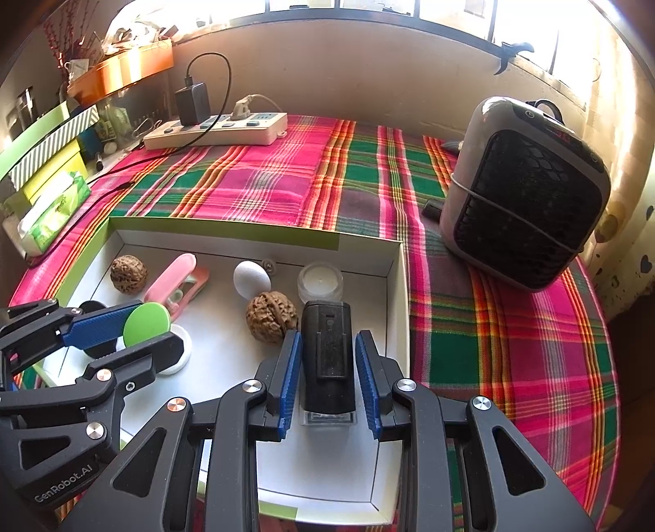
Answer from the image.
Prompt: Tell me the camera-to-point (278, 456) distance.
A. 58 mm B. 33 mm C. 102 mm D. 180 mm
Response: C

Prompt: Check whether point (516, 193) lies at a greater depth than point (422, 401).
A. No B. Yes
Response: B

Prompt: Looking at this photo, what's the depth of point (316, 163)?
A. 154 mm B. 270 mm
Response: B

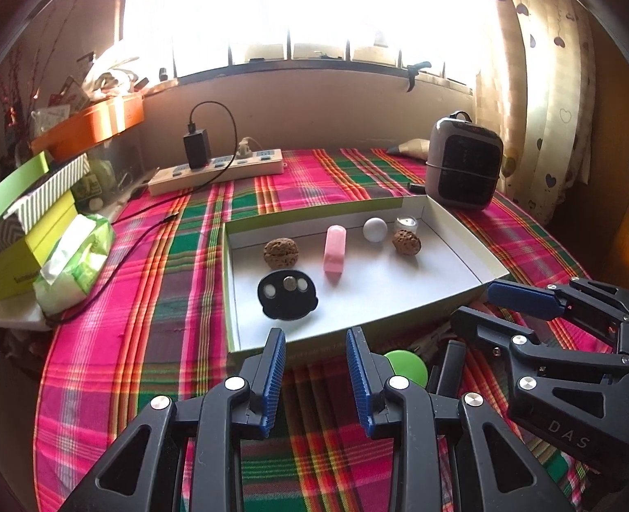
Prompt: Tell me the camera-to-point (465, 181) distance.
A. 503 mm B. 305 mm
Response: B

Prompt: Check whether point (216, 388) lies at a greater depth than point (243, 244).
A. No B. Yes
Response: A

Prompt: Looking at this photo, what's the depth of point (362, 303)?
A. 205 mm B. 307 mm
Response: A

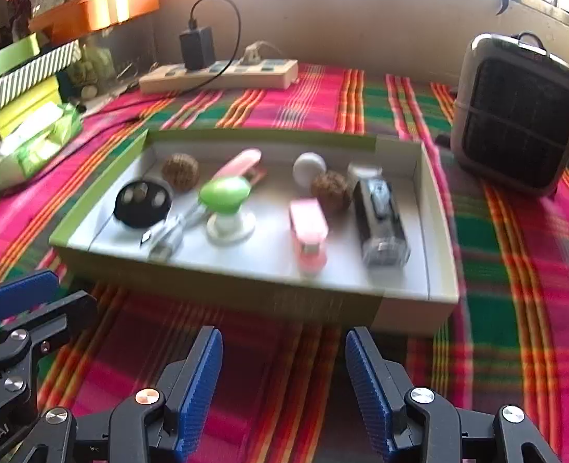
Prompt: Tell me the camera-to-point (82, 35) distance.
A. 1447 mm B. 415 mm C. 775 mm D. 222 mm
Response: B

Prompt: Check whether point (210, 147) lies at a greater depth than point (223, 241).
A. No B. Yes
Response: B

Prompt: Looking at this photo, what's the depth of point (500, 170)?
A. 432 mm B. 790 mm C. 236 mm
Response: C

